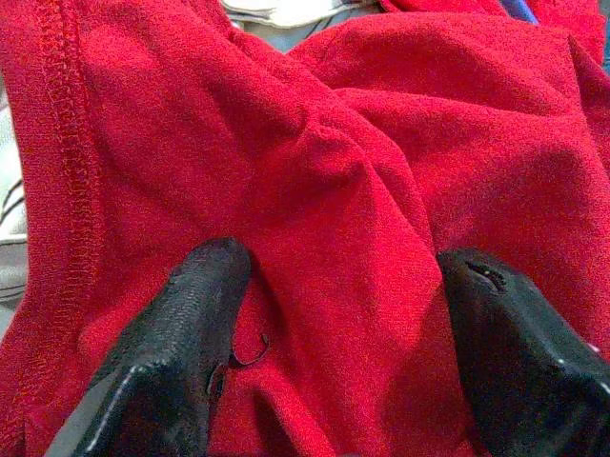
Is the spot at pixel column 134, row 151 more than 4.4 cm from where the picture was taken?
Yep.
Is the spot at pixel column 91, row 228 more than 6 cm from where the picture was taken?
Yep.
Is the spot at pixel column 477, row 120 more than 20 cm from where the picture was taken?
Nope.
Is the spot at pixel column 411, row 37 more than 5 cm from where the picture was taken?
Yep.
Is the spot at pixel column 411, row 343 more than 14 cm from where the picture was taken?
Nope.
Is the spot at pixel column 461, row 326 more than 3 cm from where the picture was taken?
Yep.
